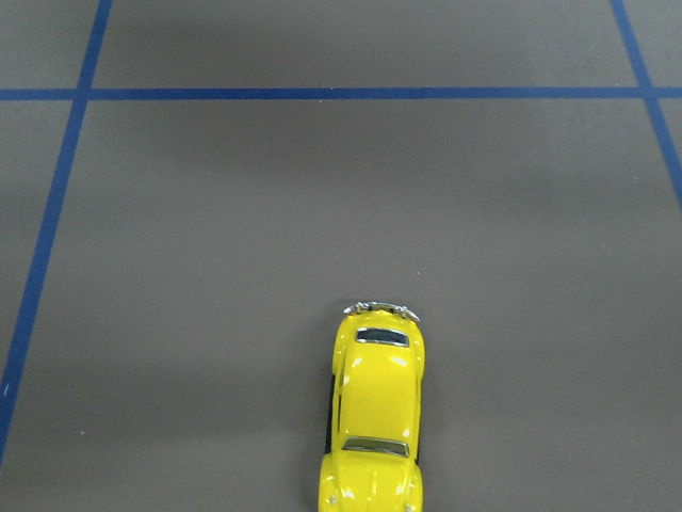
distance the point at [131, 134] and the point at [34, 31]
Report lengths in meters.
Answer: 0.135
Distance of the point at [34, 31] from camera < 0.87m?
Answer: yes
I want to know how far the point at [390, 483] is from the camera. Report lengths in meters.
Answer: 0.221
From the camera, how far is the point at [184, 120]? Report lengths in meters.
Answer: 0.339
